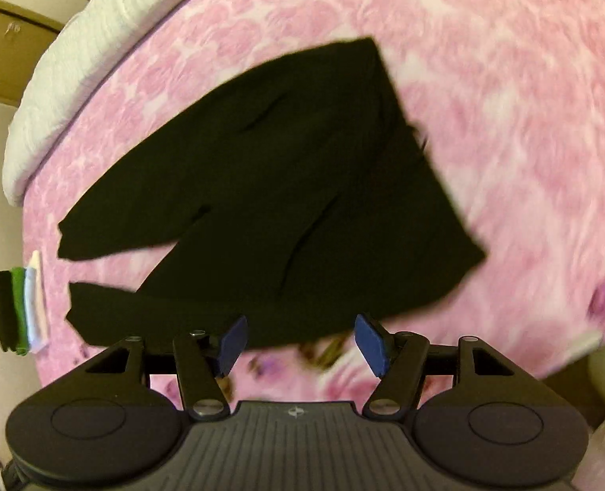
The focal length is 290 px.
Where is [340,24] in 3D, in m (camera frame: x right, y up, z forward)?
(0.059, 0.337, 0.359)

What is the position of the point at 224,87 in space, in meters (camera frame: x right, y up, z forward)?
(-0.125, 0.258, 0.424)

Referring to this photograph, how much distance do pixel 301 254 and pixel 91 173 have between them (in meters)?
0.63

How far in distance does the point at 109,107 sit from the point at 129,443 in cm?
83.5

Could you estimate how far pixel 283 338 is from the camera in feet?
1.13

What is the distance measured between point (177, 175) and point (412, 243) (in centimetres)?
36.9

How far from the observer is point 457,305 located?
0.28 m

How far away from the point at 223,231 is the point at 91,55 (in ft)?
2.42

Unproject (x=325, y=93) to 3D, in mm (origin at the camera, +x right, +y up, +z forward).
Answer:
(30, 198, 352)

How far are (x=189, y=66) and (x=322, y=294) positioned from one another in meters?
0.50

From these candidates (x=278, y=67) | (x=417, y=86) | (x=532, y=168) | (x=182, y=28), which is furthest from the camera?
(x=182, y=28)

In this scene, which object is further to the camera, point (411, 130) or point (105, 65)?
point (105, 65)

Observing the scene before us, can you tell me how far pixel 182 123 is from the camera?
0.46 metres

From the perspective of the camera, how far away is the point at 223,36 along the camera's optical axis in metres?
0.45

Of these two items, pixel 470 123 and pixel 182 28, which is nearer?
pixel 470 123

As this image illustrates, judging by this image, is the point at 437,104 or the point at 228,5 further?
the point at 228,5

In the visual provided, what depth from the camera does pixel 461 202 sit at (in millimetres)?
286

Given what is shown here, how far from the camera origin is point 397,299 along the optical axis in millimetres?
295

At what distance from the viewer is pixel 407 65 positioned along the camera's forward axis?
1.041 feet

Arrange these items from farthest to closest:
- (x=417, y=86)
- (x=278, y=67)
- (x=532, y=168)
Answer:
1. (x=278, y=67)
2. (x=417, y=86)
3. (x=532, y=168)

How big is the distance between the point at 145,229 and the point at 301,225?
29.8cm

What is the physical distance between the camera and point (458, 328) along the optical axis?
277mm

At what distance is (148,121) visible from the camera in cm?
51.6
